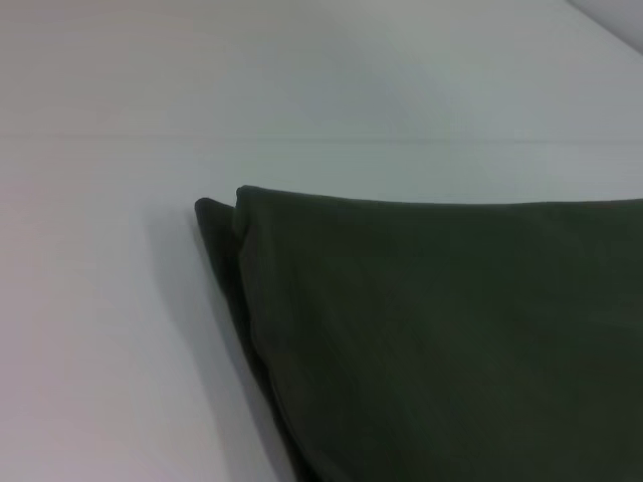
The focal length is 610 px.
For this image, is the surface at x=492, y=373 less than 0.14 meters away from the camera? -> no
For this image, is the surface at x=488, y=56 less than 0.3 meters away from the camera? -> no
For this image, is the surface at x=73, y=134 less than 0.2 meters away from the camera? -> no
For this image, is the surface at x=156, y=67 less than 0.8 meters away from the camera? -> yes
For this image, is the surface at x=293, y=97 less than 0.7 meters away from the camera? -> yes
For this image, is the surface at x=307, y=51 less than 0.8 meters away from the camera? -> yes
